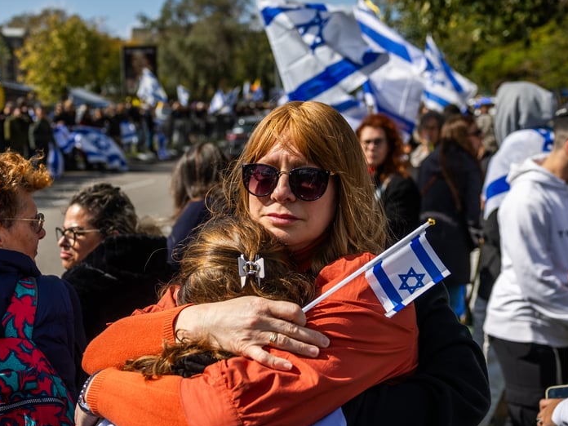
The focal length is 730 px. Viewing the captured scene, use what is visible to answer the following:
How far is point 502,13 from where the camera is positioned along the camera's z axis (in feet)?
32.4

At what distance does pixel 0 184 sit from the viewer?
87.2 inches

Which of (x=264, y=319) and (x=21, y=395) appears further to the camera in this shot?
(x=21, y=395)

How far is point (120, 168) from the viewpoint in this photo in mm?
20634

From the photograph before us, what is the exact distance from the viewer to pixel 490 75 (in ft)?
81.3

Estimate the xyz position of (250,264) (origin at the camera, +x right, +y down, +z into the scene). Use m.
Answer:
(-0.07, 0.11, 1.49)

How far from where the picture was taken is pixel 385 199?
4345 millimetres

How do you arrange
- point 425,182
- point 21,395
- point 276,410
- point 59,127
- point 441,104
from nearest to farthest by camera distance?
1. point 276,410
2. point 21,395
3. point 425,182
4. point 441,104
5. point 59,127

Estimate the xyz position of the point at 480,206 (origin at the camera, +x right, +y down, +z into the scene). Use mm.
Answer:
(1351, -44, 5147)

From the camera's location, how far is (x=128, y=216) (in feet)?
10.9

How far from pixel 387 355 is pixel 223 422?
347 millimetres

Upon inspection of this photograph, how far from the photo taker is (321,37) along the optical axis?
238 inches

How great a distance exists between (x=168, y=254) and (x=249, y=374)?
6.06 feet

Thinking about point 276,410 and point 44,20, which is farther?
point 44,20

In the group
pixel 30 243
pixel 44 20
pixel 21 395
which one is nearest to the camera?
pixel 21 395

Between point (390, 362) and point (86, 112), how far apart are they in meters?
22.7

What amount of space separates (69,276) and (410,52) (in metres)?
5.76

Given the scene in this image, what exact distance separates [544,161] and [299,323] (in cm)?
259

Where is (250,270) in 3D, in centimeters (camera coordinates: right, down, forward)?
(-7, 12, 149)

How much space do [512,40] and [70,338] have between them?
31.8 feet

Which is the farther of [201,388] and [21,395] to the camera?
[21,395]

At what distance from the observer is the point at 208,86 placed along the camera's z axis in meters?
51.0

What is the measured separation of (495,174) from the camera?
4977 millimetres
